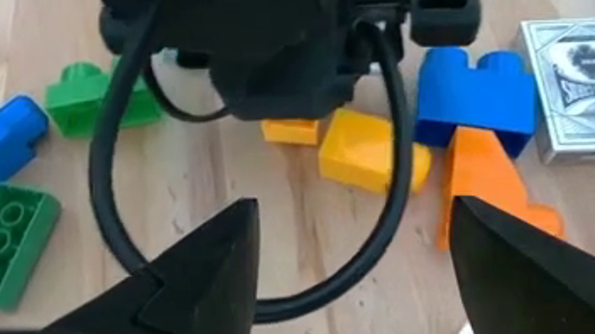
Question: Along the optical axis, what's the offset from the point at (298,96) to the point at (49,306)?
(1) 9.8 cm (2) 6.4 cm
Answer: (1) 9.8 cm

Question: How far does the point at (322,164) lie from the point of view of this shot?
(1) 17.3 cm (2) 30.2 cm (3) 52.7 cm
Answer: (2) 30.2 cm

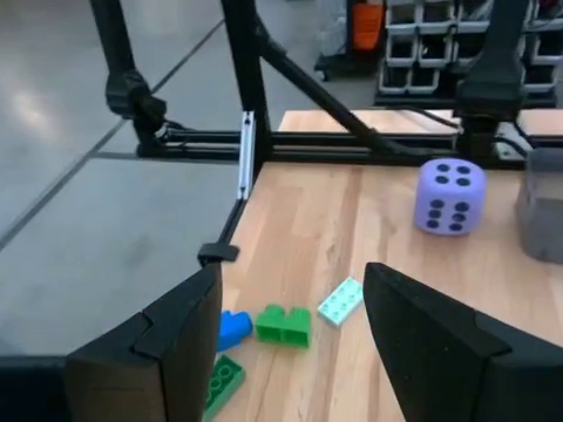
Question: Along the optical axis, what's the offset from the point at (14,204) to the point at (93,84)?
(1) 54.3 cm (2) 25.8 cm (3) 114.0 cm
Answer: (3) 114.0 cm

Question: How far does the point at (115,128) lie from the point of view of this shot?
(1) 264.9 cm (2) 487.3 cm
Answer: (1) 264.9 cm

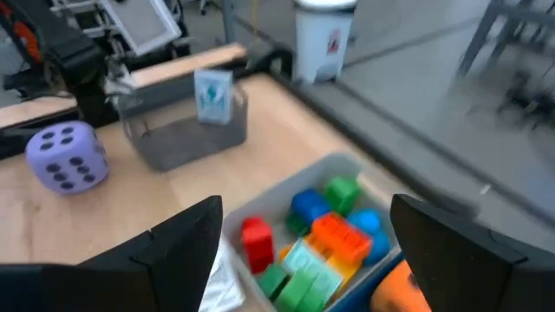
Question: Along the optical axis, what's the offset from the point at (344,188) to the point at (532,186)?
(1) 67.8 cm (2) 182.0 cm (3) 111.1 cm (4) 298.1 cm
Answer: (3) 111.1 cm

Question: How far does the point at (514,54) lie from the point of view of this shot?
(1) 251.4 cm (2) 52.8 cm (3) 115.2 cm
Answer: (1) 251.4 cm

